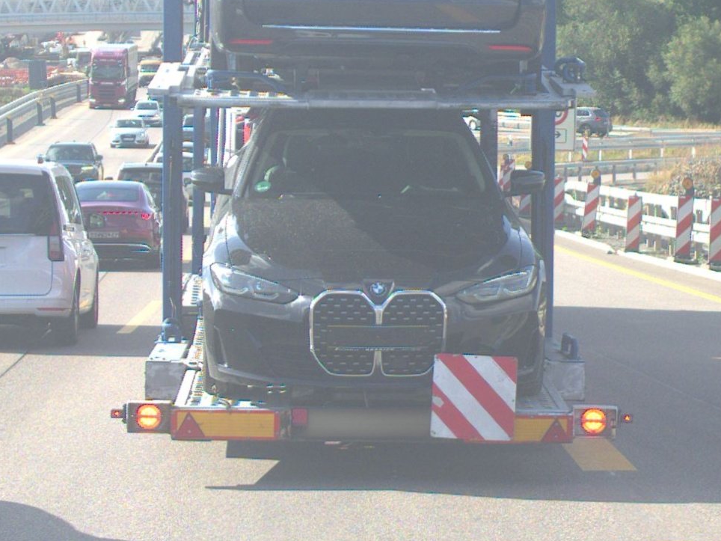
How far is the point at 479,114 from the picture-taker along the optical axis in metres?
13.7

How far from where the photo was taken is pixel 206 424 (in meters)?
13.0

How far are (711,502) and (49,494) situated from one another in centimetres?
334

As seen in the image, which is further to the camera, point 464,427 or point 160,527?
point 464,427

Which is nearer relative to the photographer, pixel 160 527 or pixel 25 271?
pixel 160 527

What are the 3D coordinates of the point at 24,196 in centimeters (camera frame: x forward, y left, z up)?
(2415, 317, 69)

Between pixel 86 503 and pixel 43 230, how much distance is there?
38.0ft

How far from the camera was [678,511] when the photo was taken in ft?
40.7

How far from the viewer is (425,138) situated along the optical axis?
14895 mm

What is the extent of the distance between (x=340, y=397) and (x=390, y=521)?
241 cm

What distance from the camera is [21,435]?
16211mm

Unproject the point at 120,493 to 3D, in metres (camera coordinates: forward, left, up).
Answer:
(13.16, 1.24, -1.13)

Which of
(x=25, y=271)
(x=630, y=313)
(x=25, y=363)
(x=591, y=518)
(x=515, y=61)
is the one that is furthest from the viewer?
(x=630, y=313)

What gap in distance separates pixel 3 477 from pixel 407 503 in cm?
249

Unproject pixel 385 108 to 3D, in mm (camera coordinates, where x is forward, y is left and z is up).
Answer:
(13772, -136, 861)

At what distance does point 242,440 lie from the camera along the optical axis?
514 inches

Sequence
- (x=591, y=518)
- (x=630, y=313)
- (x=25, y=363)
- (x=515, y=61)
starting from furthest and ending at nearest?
1. (x=630, y=313)
2. (x=25, y=363)
3. (x=515, y=61)
4. (x=591, y=518)

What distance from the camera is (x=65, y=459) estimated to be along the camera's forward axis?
578 inches

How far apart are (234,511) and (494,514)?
128cm

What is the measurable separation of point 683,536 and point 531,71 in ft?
11.3

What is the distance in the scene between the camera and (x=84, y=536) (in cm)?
1161

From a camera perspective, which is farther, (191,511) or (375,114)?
(375,114)

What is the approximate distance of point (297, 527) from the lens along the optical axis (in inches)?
464
